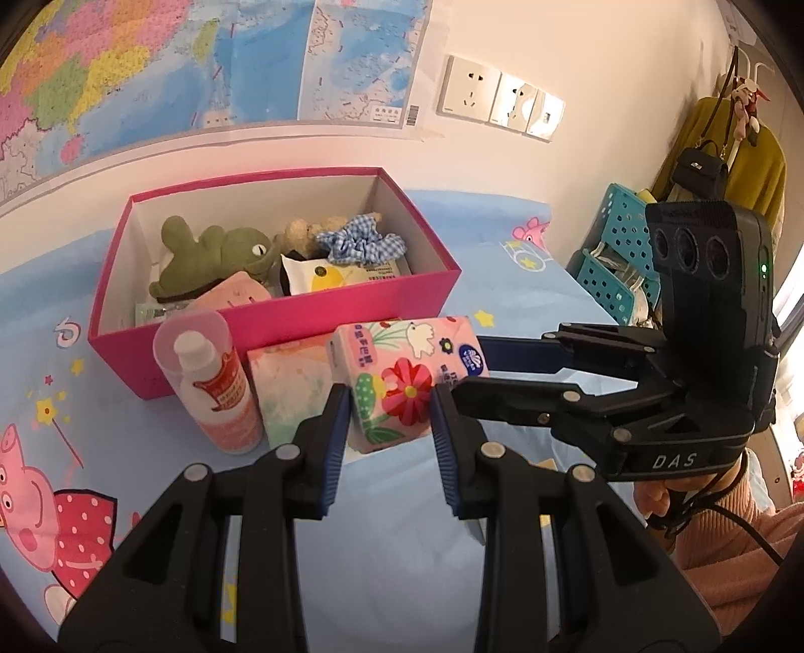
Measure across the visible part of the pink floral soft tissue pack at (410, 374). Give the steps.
Physical span ≈ 4.9 cm
Endpoints: (397, 321), (425, 434)
Span in pixels = √((425 − 397)² + (434 − 321)²) = 116 px
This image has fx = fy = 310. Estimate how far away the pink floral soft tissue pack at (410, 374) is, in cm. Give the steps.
Depth = focal length × physical span ÷ span in pixels = 310 × 4.9 ÷ 116 = 13.1 cm
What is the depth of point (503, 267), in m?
0.42
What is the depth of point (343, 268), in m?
0.27
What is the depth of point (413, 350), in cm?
12.9
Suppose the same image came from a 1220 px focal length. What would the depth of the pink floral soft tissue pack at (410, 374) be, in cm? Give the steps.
Depth = focal length × physical span ÷ span in pixels = 1220 × 4.9 ÷ 116 = 51.5 cm
